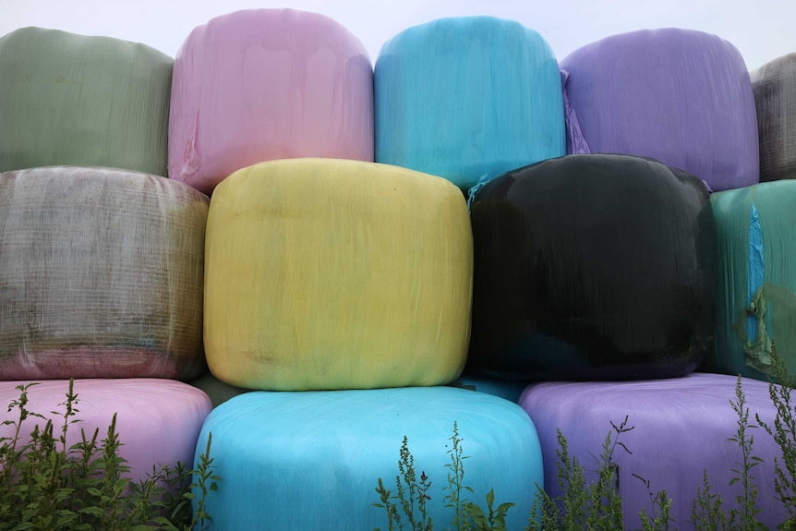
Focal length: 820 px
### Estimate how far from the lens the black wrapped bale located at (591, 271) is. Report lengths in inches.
173.7 in or so.

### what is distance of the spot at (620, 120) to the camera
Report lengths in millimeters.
I'd estimate 5279 mm.

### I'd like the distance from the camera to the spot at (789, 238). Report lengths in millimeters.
I'd say 4524 mm.

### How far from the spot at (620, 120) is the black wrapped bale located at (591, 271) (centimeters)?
Around 135.4 cm, point to point.

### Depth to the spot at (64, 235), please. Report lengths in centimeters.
455.8 cm.

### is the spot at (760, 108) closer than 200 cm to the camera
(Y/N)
N

